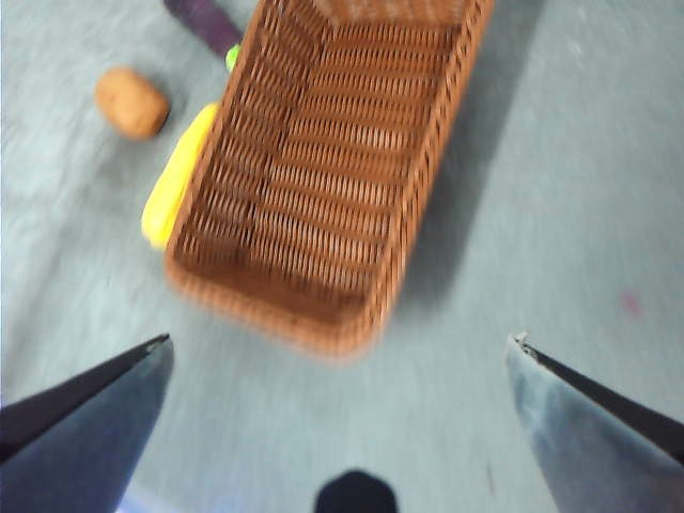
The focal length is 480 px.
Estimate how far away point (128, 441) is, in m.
0.101
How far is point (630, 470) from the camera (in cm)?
8.5
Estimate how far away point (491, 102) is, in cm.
36.1
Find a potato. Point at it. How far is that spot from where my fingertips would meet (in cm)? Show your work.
Where the fingertips would meet: pixel (350, 347), depth ≈ 13.4 cm
Potato: pixel (131, 104), depth ≈ 47.1 cm
Forward = object depth - fingertip depth = 47.1 - 13.4 = 33.7 cm
Right of the fingertips ≈ -21.2 cm
Down from the fingertips ≈ -17.3 cm
Straight-line distance = sqrt(forward^2 + right^2 + down^2) = sqrt(33.7^2 + (-21.2)^2 + (-17.3)^2) = 43.4 cm
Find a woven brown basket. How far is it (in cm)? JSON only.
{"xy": [293, 237], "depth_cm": 39.8}
